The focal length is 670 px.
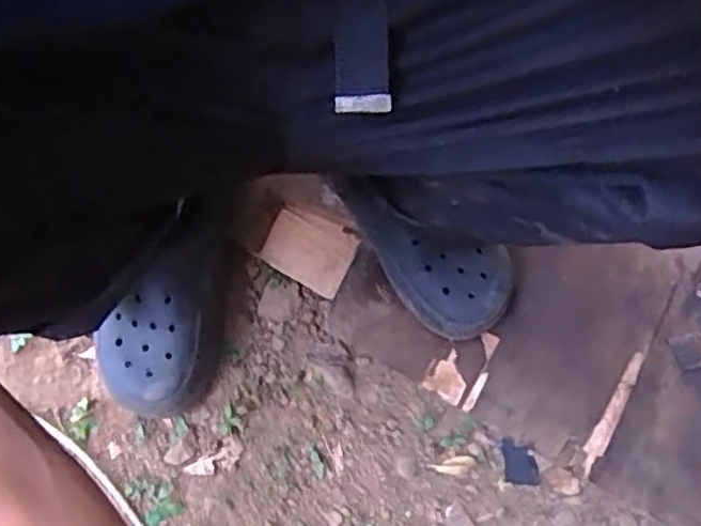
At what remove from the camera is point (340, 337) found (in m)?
0.675

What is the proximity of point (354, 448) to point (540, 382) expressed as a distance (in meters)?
0.190

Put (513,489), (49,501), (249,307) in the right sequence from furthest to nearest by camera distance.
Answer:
(249,307)
(513,489)
(49,501)

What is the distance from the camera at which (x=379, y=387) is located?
664 mm

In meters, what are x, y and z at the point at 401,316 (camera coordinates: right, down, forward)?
(0.051, 0.055, 0.686)

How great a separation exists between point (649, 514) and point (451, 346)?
223mm

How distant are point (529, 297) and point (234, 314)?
29.7 centimetres

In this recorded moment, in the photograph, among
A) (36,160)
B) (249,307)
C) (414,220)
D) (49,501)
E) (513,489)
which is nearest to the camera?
(49,501)

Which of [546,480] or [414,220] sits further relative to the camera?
[546,480]

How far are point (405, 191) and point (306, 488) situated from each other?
0.947ft

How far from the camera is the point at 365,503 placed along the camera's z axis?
0.616 meters

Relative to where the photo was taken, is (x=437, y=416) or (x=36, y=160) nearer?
(x=36, y=160)

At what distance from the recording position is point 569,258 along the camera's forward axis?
67.5 centimetres

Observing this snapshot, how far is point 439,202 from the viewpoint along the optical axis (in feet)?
1.780

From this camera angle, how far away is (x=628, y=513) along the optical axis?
617 mm

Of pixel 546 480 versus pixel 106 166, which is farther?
pixel 546 480

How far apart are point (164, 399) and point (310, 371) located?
14.7 cm

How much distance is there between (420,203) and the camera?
21.80 inches

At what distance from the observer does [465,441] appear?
25.39 inches

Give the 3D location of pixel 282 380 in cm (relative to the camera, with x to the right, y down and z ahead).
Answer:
(-6.7, 11.6, 66.2)

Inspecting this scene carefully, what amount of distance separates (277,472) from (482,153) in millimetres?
375

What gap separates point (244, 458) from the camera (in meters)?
0.628

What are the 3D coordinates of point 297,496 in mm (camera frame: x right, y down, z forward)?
(-49, 216, 618)
